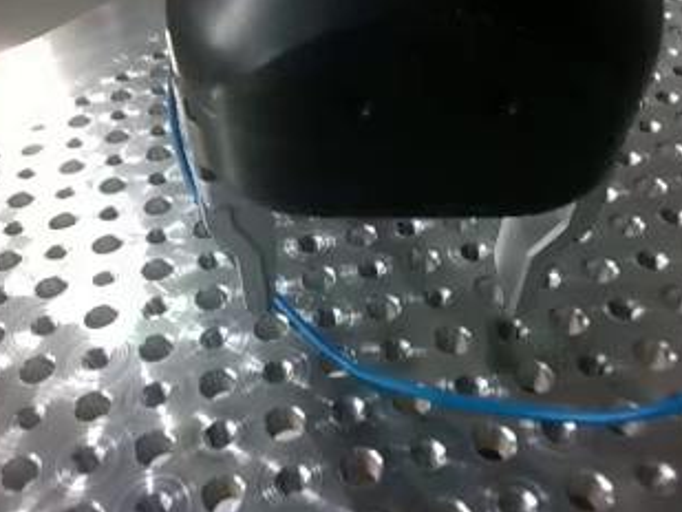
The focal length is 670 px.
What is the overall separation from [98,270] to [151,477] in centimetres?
6.9

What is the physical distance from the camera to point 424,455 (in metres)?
0.139

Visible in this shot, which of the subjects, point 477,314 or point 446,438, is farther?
point 477,314

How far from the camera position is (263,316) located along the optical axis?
0.170 m

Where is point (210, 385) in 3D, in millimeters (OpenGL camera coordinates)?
(-31, -31, -157)

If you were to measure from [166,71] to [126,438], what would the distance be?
0.165 m

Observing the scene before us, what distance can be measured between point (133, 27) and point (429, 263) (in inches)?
7.56

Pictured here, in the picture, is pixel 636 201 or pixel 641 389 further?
pixel 636 201

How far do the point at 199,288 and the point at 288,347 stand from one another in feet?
0.109

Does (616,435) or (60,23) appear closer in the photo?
(616,435)

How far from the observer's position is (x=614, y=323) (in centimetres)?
16.1

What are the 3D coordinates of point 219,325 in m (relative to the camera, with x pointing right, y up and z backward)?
(-0.031, -0.018, -0.170)

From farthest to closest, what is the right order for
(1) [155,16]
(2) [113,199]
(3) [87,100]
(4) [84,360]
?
(1) [155,16]
(3) [87,100]
(2) [113,199]
(4) [84,360]

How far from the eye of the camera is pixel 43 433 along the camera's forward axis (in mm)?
150

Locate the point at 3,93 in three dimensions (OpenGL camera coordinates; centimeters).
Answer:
(-13.1, 6.3, -26.2)

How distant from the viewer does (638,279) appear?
17.0 cm

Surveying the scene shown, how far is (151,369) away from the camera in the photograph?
0.161 m

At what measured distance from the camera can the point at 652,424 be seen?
0.462ft

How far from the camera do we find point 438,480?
5.33 inches

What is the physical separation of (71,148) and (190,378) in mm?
114

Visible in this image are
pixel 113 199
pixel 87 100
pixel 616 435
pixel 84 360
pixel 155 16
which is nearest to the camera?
pixel 616 435

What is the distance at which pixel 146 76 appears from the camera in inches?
10.41
